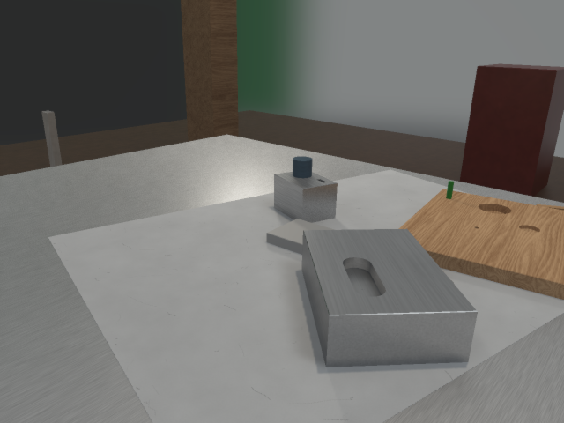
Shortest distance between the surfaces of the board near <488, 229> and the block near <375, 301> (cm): 1.9 cm
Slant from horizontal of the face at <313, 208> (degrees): 90 degrees
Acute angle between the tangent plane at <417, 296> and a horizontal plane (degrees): 0 degrees
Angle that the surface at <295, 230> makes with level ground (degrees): 0 degrees
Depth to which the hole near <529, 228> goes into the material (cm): 0.4 cm
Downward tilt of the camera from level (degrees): 20 degrees
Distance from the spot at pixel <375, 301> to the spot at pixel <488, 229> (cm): 24.6 cm
